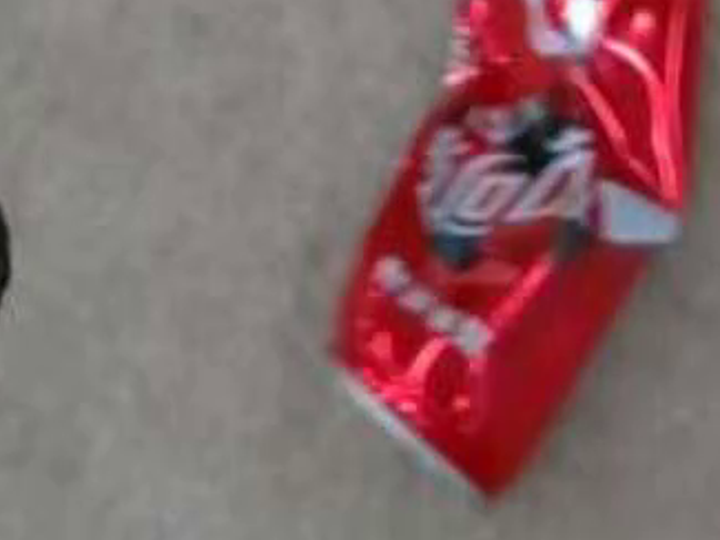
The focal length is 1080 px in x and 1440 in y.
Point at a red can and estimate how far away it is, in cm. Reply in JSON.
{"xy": [537, 191], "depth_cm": 27.2}
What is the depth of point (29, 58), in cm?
36.1
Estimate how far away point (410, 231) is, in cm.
27.6
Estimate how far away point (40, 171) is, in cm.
34.8
